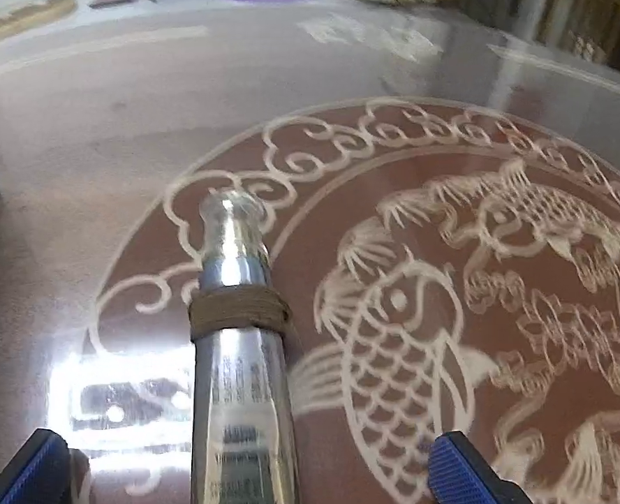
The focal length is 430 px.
Tell me the distance between the camera and the spot @ (243, 444). (in metres)
Answer: 0.094
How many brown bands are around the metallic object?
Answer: one
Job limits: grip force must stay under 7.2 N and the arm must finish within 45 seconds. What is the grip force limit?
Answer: The grip force must stay under 7.2 N.
Say which is more distant from the camera: the spot at pixel (34, 161) or the spot at pixel (12, 411).
Answer: spot at pixel (34, 161)
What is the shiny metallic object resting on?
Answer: a glossy table with a fish design
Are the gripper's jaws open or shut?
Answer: open
